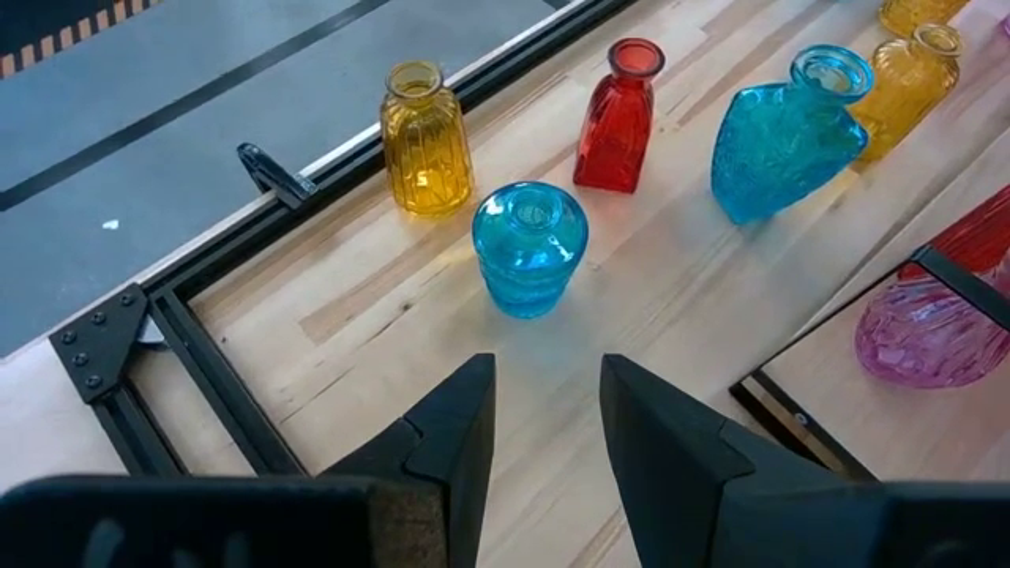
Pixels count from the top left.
[request] Along the camera's left-right direction, which way would the yellow vase at pixel 430,172 have to move to get closer to the slim red vase at pixel 619,115: right or left? Answer in JSON.
[reply] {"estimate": "right"}
[request] Which way would a fan aimed from the yellow vase at pixel 430,172 at the slim red vase at pixel 619,115 push the air, right or left as seen by the camera? Answer in JSON.
[reply] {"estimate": "right"}
